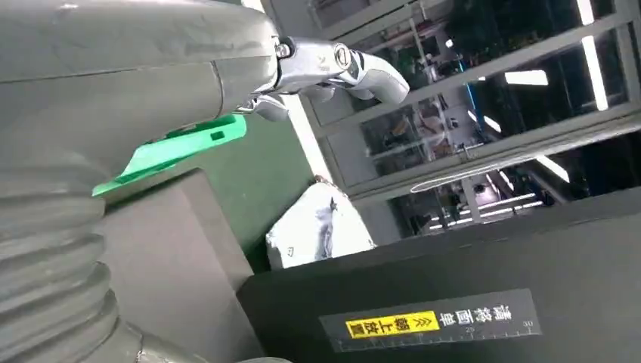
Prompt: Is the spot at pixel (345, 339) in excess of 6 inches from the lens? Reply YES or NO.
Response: YES

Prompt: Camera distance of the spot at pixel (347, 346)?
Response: The estimated depth of the spot at pixel (347, 346) from the camera is 11.9 inches.

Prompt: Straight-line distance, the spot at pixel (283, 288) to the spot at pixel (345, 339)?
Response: The straight-line distance between the spot at pixel (283, 288) and the spot at pixel (345, 339) is 2.9 inches.

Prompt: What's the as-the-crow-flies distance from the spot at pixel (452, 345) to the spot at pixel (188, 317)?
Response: The distance of the spot at pixel (452, 345) from the spot at pixel (188, 317) is about 8.7 inches.

